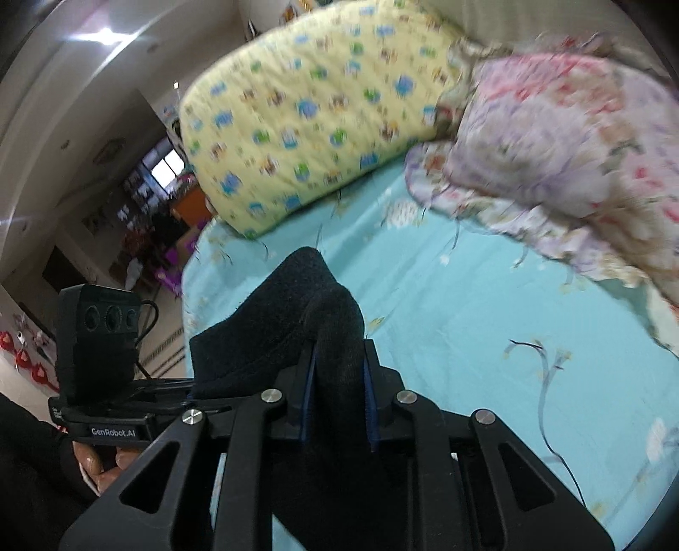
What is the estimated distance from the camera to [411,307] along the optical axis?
249 mm

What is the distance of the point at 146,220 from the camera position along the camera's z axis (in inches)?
130.51

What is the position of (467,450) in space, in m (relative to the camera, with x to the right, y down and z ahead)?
(0.038, 0.050, 0.058)

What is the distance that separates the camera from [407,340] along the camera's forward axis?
0.232 metres

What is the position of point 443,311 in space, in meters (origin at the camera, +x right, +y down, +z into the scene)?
(0.098, 0.029, 0.229)

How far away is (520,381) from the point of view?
152mm

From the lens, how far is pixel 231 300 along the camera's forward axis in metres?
0.402

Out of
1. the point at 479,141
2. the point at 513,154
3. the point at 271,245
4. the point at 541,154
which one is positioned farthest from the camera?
the point at 271,245

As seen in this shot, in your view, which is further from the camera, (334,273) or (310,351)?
(334,273)

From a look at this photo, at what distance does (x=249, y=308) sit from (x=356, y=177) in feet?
1.095

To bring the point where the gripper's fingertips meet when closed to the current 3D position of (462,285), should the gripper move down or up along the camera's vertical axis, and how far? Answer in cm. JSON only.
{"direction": "up", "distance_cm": 3.1}

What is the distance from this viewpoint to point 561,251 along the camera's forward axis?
0.585 feet

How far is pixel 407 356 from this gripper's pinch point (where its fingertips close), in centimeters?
11.7

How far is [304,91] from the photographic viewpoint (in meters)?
0.321

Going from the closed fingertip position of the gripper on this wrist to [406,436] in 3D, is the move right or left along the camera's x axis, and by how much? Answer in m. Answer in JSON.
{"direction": "right", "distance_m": 0.019}

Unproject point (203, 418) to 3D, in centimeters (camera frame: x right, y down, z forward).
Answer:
(-4.2, 4.4, 6.6)

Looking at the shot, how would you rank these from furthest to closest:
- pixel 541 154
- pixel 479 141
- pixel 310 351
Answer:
pixel 479 141 > pixel 541 154 > pixel 310 351

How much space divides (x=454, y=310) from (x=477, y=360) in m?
0.054

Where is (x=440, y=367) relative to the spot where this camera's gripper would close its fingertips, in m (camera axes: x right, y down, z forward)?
(0.085, 0.037, 0.070)

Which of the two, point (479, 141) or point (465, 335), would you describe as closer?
point (465, 335)

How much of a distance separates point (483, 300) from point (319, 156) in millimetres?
296

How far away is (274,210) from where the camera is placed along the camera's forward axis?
40.2 centimetres

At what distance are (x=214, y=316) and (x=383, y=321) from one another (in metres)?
0.294

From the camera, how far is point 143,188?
3.321m

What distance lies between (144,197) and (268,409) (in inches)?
190.66

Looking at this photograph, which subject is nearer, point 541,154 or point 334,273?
point 541,154

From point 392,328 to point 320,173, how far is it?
25.4 cm
